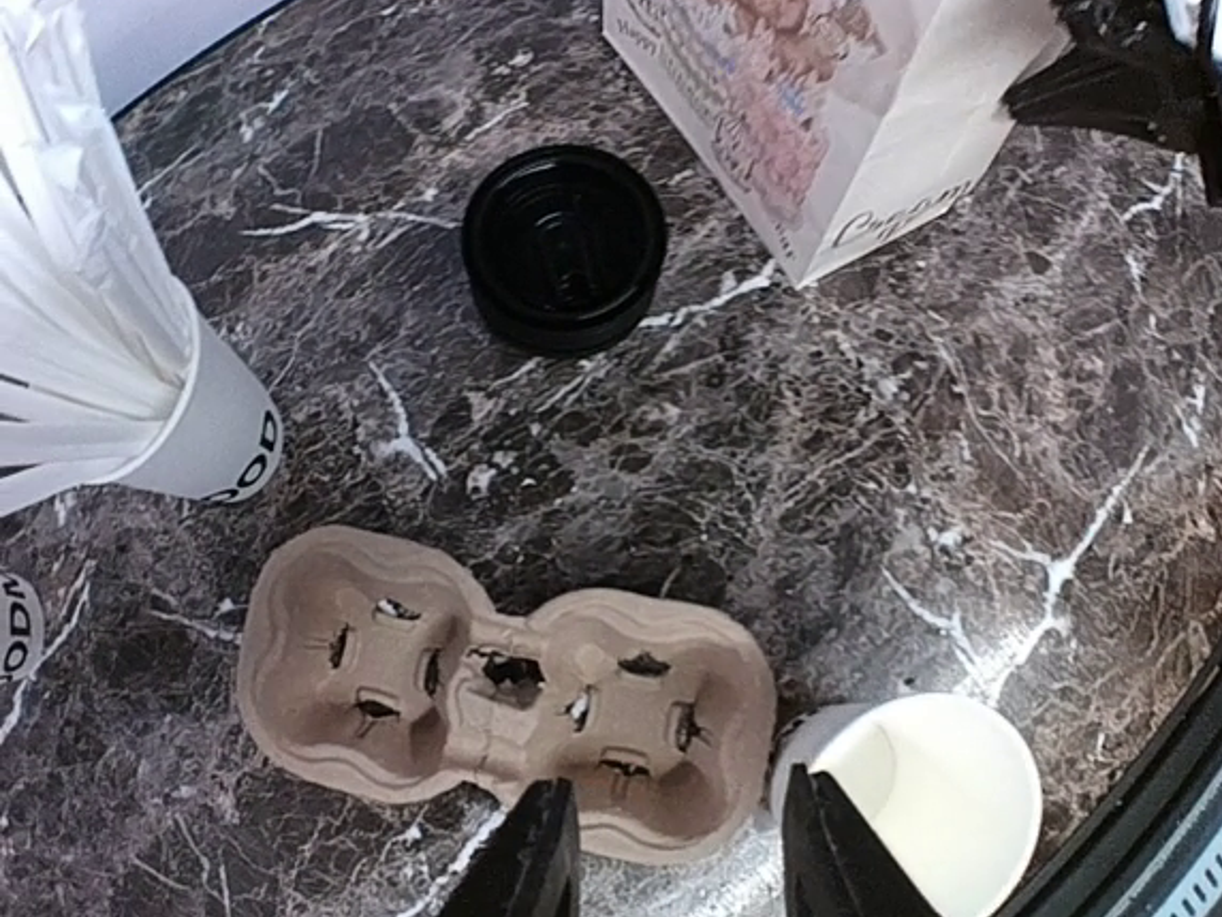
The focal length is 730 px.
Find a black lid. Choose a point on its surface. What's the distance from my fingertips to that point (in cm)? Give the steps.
Where the fingertips would meet: pixel (683, 808), depth ≈ 9.2 cm
Black lid: pixel (562, 236), depth ≈ 32.1 cm
Forward = object depth − fingertip depth = 32.1 − 9.2 = 22.9 cm
Right of the fingertips ≈ -4.9 cm
Down from the fingertips ≈ -13.6 cm
Total distance = √(forward² + right² + down²) = √(22.9² + (-4.9)² + (-13.6)²) = 27.1 cm
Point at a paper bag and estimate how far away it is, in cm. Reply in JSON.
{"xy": [834, 52], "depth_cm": 23.7}
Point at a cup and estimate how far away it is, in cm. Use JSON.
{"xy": [979, 785], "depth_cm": 21.1}
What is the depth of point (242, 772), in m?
0.281
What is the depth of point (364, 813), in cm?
28.2
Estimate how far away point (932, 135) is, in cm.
26.5
